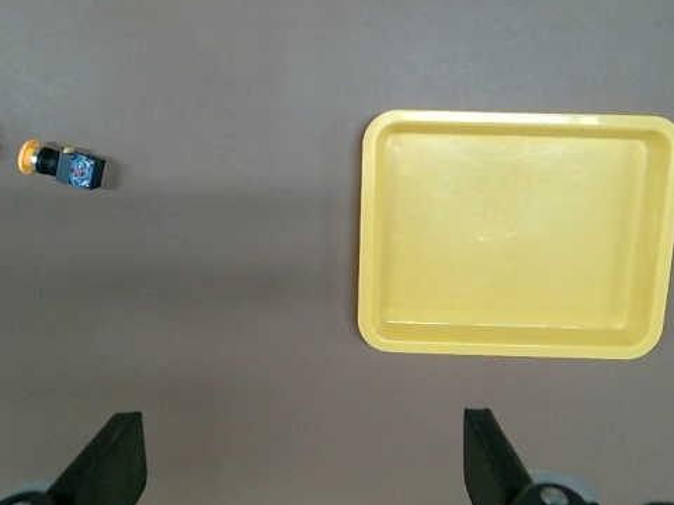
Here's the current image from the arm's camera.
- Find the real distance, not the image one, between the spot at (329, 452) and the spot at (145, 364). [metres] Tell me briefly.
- Straight line: 0.246 metres.
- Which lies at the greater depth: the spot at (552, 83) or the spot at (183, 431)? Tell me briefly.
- My answer is the spot at (183, 431).
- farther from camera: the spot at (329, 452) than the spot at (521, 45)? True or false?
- true
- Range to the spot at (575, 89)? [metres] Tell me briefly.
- Its depth is about 0.565 metres.
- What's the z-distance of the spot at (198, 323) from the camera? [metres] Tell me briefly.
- Maybe 0.642 metres.
